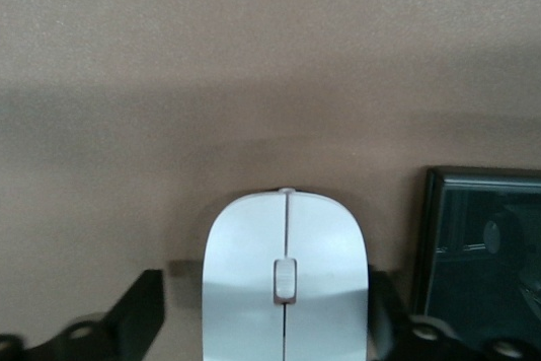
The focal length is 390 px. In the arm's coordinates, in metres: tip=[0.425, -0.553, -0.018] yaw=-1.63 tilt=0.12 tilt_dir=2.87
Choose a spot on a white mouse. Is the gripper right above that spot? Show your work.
White mouse: at (285, 291)
Going straight down, the gripper lands at: (265, 298)
Gap right in the picture ≈ 0.010 m
Gap up in the picture ≈ 0.024 m
Picture right, in the arm's axes = (cos(yaw), sin(yaw)) = (cos(-1.63), sin(-1.63)) = (-0.059, -0.998)
Picture up, in the arm's axes = (-sin(yaw), cos(yaw)) = (0.998, -0.059)
Move = gap right × picture right + gap up × picture up = 0.010 × (-0.059, -0.998) + 0.024 × (0.998, -0.059) = (0.023, -0.011) m
Goal = tip + move = (0.425, -0.553) + (0.023, -0.011) = (0.448, -0.564) m
Distance to move = √(0.023² + (-0.011)²) = 0.025 m
Lined up (within 0.02 m)? 0.025 ≥ 0.02, so no
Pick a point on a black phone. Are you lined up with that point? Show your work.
Black phone: at (515, 278)
Going straight down, the gripper lands at: (265, 298)
Gap right in the picture ≈ 0.087 m
Gap up in the picture ≈ 0.024 m
Picture right, in the arm's axes = (cos(yaw), sin(yaw)) = (cos(-1.63), sin(-1.63)) = (-0.059, -0.998)
Picture up, in the arm's axes = (-sin(yaw), cos(yaw)) = (0.998, -0.059)
Move = gap right × picture right + gap up × picture up = 0.087 × (-0.059, -0.998) + 0.024 × (0.998, -0.059) = (0.019, -0.088) m
Goal = tip + move = (0.425, -0.553) + (0.019, -0.088) = (0.444, -0.641) m
Distance to move = √(0.019² + (-0.088)²) = 0.090 m
Lined up (within 0.02 m)? 0.090 ≥ 0.02, so no
